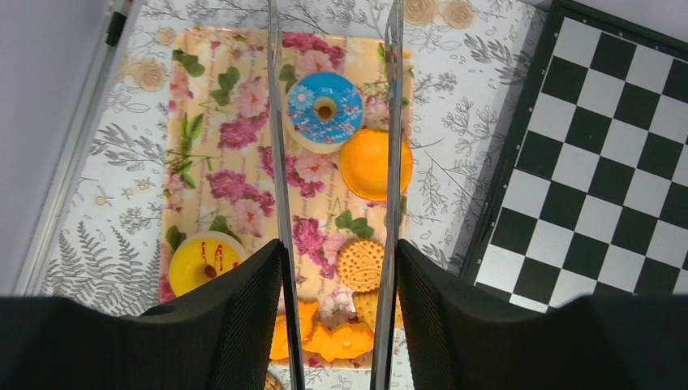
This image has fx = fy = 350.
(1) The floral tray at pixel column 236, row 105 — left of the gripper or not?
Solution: yes
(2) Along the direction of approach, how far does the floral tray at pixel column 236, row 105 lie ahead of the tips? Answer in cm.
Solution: 18.5
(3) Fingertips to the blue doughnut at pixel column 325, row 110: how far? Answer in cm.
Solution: 17.0
